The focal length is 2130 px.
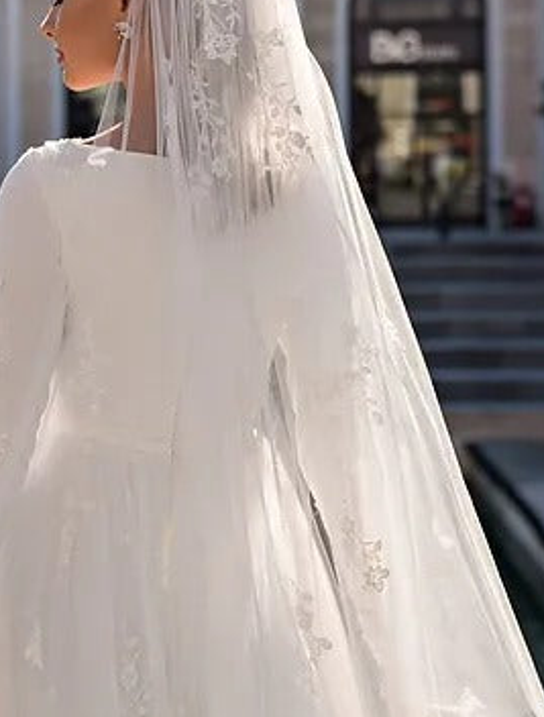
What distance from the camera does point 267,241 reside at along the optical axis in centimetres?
241

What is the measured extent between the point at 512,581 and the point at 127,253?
394 inches

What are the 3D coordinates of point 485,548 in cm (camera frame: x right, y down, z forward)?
(26, 23, 263)

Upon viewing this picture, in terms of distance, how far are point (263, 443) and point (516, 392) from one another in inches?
677

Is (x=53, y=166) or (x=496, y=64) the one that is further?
(x=496, y=64)

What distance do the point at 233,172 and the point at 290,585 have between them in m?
0.47

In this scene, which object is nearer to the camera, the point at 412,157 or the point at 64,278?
the point at 64,278

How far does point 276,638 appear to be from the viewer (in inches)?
93.5

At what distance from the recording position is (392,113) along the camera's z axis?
3121 centimetres

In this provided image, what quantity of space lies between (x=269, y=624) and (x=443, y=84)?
95.3 ft

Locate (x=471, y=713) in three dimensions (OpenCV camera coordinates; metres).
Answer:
(0.24, 0.42, 2.56)

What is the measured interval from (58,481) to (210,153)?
41 cm

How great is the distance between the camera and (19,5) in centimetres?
3008

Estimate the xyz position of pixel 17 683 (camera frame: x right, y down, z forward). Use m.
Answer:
(-0.28, 0.36, 2.36)

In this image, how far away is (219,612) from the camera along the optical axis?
7.77ft

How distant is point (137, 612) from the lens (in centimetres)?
236

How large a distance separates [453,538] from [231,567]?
31cm

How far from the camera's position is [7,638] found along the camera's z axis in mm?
2374

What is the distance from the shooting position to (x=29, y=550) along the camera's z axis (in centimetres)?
238

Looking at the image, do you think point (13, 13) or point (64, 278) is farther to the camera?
point (13, 13)

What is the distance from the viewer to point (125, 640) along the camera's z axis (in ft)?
7.73
